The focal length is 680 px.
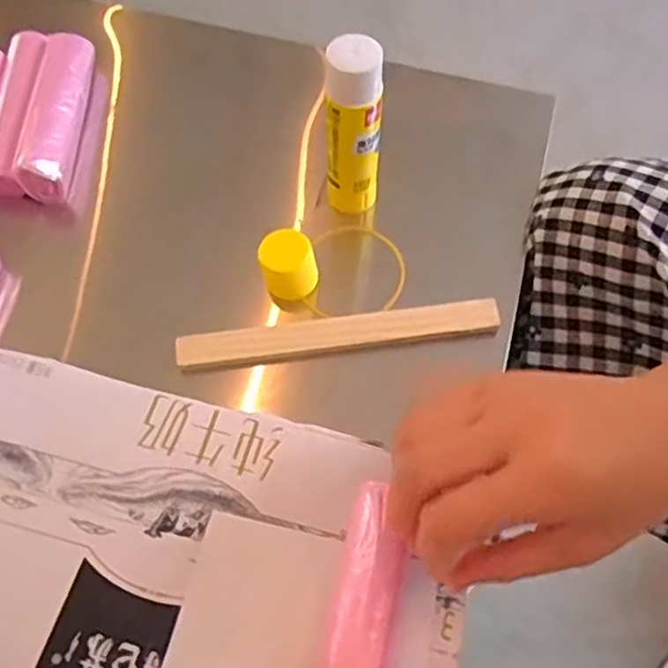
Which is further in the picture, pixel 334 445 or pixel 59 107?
pixel 59 107

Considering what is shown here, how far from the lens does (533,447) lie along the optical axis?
0.25 m

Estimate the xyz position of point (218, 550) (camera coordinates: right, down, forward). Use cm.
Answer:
(-5.4, 10.1, 31.8)

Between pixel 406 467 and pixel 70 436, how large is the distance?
0.596 ft

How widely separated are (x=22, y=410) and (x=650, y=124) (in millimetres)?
1254

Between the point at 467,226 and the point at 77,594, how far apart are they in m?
0.30

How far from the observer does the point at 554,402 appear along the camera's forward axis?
0.892 ft

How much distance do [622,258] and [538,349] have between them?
6.7 centimetres

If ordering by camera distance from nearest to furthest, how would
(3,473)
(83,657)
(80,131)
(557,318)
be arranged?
(83,657) → (3,473) → (557,318) → (80,131)

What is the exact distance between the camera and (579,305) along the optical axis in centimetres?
39.0

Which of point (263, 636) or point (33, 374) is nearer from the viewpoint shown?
point (263, 636)

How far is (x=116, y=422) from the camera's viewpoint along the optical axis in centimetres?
34.8

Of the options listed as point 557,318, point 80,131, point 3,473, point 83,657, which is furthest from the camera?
point 80,131

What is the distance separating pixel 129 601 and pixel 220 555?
44 millimetres

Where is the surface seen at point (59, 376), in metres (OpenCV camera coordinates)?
(-0.145, 0.023, 0.359)

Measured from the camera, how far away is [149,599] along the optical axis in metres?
0.31

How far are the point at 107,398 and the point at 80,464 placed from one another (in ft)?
0.12

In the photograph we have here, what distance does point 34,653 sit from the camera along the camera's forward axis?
0.971 ft

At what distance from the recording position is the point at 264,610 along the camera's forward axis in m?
0.30

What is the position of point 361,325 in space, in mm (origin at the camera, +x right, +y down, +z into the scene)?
(15, -5, 368)

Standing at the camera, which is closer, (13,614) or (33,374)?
(13,614)

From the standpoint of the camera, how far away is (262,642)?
296 millimetres

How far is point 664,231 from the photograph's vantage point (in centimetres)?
35.4
